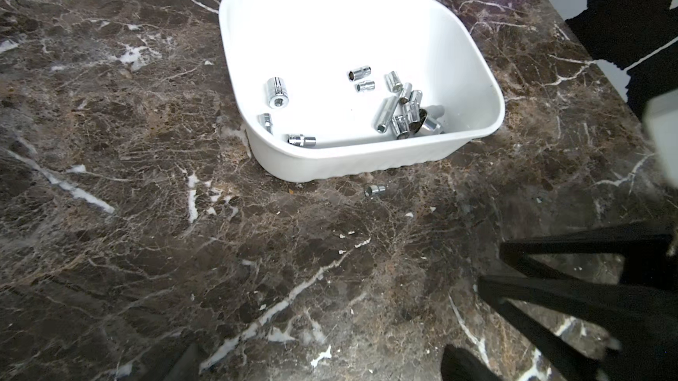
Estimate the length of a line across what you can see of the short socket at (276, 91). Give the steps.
Actual size ≈ 3.2 cm
Edges: (275, 77), (279, 108)
Apparent size = √((279 − 275)² + (108 − 77)²) = 31 px
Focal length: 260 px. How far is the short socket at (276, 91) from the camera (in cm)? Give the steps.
Distance = focal length × actual size ÷ apparent size = 260 × 3.2 ÷ 31 = 26.8 cm
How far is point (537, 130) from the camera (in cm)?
35.2
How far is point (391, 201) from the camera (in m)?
0.26
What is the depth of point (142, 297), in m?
0.18
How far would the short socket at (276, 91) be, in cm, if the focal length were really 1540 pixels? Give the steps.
Distance = focal length × actual size ÷ apparent size = 1540 × 3.2 ÷ 31 = 159.0 cm
